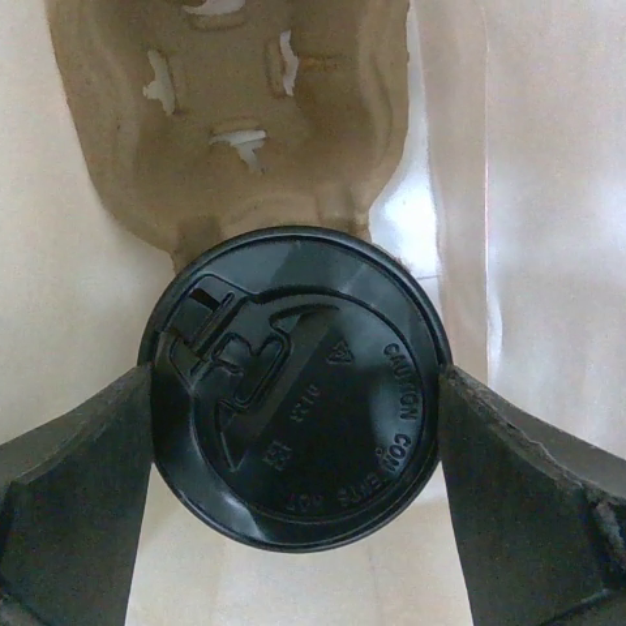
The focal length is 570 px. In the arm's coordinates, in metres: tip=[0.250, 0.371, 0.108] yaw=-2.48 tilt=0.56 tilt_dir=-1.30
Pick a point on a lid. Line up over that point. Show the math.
Lid: pixel (296, 346)
Spot straight below the gripper: (297, 378)
Gap right in the picture ≈ -0.002 m
Gap up in the picture ≈ 0.013 m
Picture right, in the arm's axes = (cos(yaw), sin(yaw)) = (cos(-2.48), sin(-2.48)) = (-0.789, -0.614)
Picture up, in the arm's axes = (-sin(yaw), cos(yaw)) = (0.614, -0.789)
Move = gap right * picture right + gap up * picture up = -0.002 * (-0.789, -0.614) + 0.013 * (0.614, -0.789) = (0.010, -0.009) m
Goal = tip + move = (0.250, 0.371) + (0.010, -0.009) = (0.260, 0.362) m
Distance to move = sqrt(0.010^2 + (-0.009)^2) = 0.013 m
Lined up already (within 0.02 m)? 0.013 < 0.02, so yes
